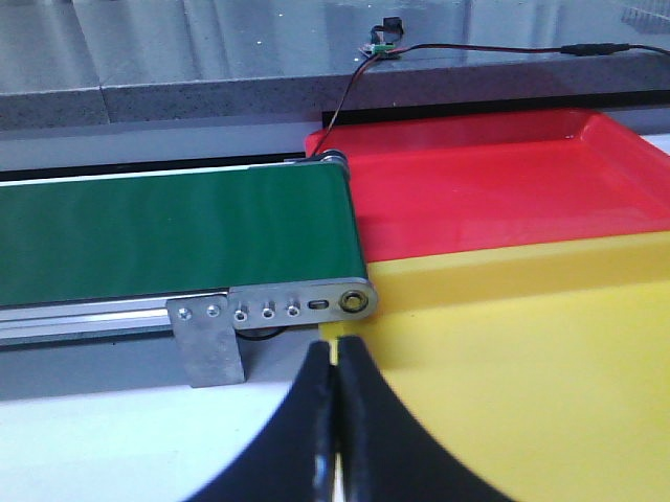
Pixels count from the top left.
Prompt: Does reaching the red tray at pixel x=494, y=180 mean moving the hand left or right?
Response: Hmm, right.

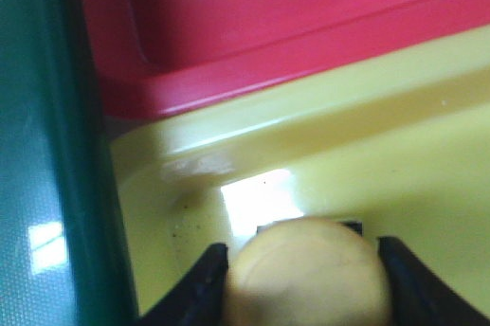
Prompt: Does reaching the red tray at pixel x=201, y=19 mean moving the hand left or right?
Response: Hmm, left.

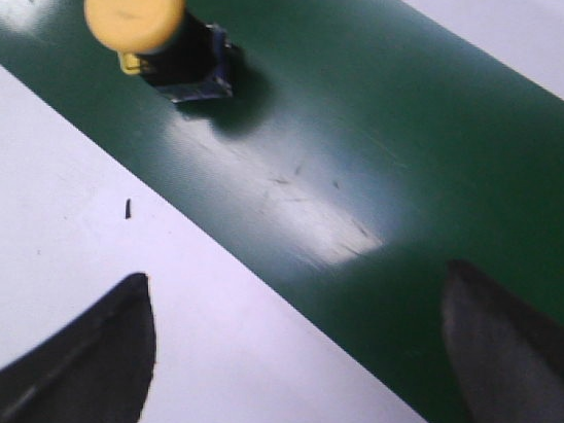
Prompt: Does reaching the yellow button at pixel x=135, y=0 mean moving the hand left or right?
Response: Hmm, left.

